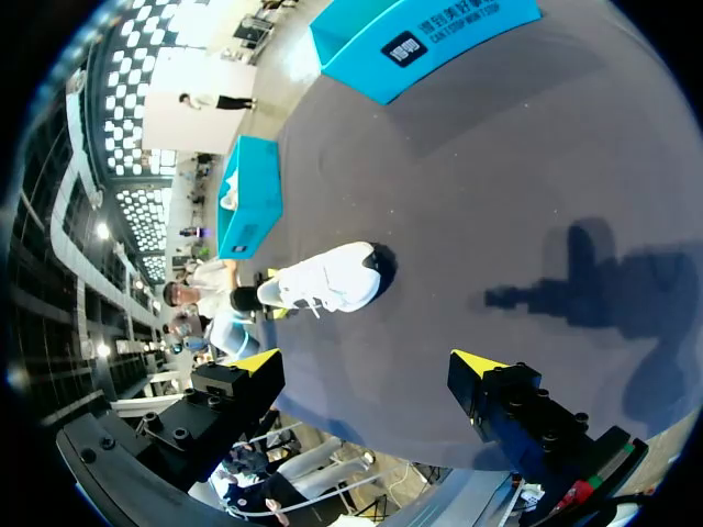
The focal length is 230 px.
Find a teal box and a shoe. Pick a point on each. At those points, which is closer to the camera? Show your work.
Teal box: at (243, 230), depth ≈ 63.0 cm
Shoe: at (341, 279), depth ≈ 33.9 cm
Comparison: 33.9 < 63.0
Closer: shoe
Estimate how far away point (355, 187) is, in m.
0.404
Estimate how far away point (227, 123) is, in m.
4.312
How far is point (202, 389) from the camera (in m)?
0.061
